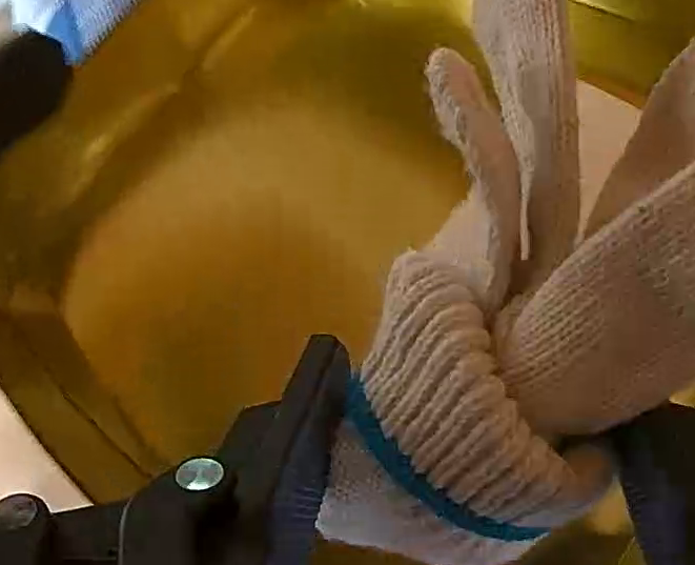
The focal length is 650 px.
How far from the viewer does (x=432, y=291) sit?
0.10 metres

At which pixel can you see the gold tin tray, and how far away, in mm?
[232, 243], 264 mm

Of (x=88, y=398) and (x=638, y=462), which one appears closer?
(x=638, y=462)

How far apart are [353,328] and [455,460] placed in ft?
0.48

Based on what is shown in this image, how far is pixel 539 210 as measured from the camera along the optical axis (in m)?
0.09

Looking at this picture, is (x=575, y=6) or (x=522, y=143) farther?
(x=575, y=6)

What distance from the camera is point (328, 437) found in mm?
101

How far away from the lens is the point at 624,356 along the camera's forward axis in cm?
7.8

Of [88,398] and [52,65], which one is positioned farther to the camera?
[88,398]

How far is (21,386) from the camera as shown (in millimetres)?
217

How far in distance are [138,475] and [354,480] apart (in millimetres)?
156

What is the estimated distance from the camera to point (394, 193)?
0.25 meters

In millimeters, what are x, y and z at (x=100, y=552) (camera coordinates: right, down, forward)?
(-33, 36, 75)

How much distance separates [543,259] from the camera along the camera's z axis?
94 millimetres

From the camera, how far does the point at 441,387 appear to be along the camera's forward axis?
0.09m

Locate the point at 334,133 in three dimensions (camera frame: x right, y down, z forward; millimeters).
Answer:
(-6, -63, 272)

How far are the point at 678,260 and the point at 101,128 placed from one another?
0.28m

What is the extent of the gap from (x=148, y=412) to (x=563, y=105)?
0.678ft

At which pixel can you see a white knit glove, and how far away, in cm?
(694, 257), 6.7 cm
